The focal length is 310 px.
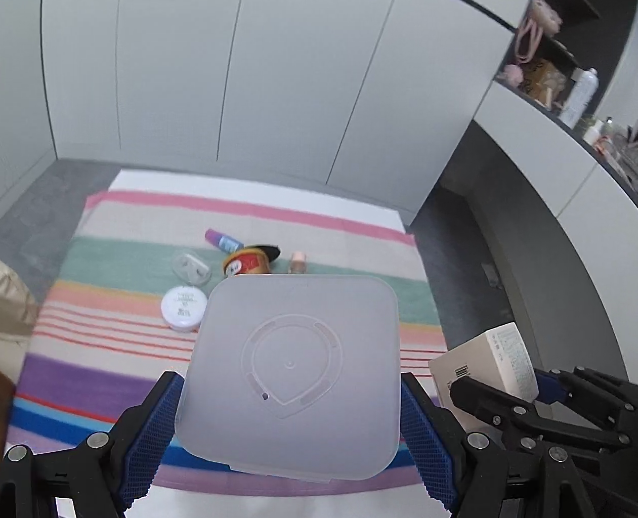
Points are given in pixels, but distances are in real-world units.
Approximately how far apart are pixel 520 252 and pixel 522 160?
2.603 feet

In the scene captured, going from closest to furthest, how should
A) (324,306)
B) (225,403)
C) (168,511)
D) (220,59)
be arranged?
(225,403) < (324,306) < (168,511) < (220,59)

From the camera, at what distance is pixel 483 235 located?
1.655 m

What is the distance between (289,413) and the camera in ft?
0.309

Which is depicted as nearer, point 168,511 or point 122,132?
point 168,511

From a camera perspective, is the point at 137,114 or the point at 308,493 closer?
the point at 308,493

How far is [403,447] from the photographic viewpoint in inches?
11.76

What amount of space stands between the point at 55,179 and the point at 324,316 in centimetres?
154.0

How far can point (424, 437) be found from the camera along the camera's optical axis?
81mm

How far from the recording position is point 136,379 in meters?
0.264

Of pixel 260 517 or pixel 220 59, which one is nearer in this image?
pixel 260 517

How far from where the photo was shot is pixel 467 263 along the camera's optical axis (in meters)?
1.401

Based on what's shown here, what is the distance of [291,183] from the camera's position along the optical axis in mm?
1296

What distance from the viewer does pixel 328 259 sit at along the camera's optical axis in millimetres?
464

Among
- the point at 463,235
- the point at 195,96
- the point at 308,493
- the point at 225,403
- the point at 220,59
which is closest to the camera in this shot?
the point at 225,403

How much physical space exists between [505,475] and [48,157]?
176.8 cm

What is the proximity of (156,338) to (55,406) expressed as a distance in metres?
0.146

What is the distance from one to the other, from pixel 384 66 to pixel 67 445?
1.219 metres

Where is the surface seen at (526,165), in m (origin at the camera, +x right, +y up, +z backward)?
(0.595, 0.281, -0.714)

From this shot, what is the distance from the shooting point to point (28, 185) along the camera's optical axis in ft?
3.063

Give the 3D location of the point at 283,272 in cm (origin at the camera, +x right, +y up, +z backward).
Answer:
(-4.9, -1.8, -42.0)

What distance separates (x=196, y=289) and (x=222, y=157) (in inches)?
39.59

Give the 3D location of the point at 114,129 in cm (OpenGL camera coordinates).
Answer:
(-86.1, 60.0, -105.1)
